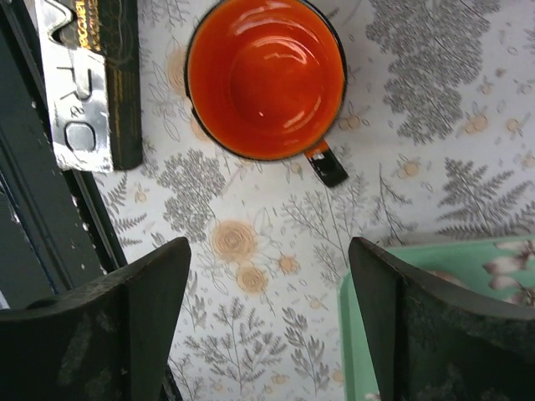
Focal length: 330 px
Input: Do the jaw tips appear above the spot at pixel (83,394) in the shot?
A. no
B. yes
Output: B
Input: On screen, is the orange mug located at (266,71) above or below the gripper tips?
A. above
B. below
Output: A
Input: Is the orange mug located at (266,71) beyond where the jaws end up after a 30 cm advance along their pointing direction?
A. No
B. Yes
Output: A
